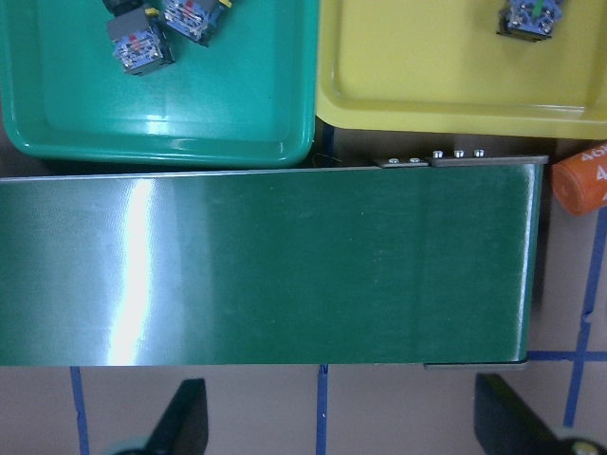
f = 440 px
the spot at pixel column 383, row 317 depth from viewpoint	32.9 cm
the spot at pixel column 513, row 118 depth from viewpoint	33.7 cm
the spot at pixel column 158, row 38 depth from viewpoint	32.9 cm
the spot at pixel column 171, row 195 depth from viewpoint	31.8 cm
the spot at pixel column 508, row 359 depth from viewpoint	33.1 cm
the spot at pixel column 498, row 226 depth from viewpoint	31.3 cm
